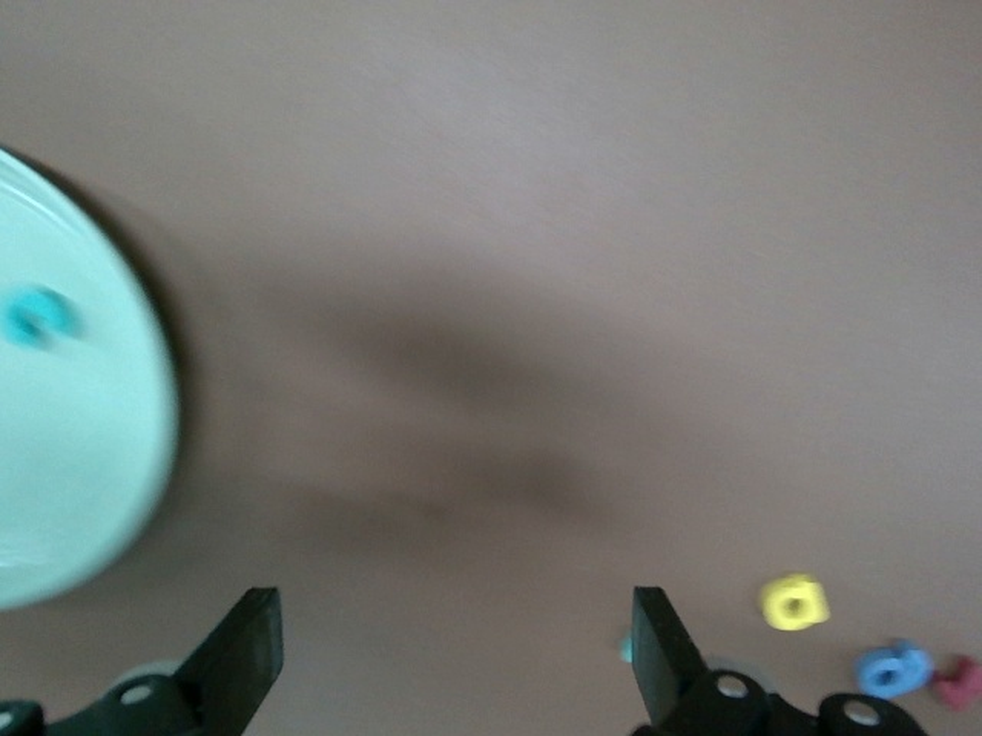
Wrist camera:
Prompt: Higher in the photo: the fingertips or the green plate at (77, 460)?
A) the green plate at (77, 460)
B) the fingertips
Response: A

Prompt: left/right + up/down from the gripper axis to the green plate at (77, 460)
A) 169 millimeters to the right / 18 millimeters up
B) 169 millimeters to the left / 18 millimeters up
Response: B

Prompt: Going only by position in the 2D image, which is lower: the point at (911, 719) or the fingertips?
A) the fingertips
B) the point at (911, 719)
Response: B

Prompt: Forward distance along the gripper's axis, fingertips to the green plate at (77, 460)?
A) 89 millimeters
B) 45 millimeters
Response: A

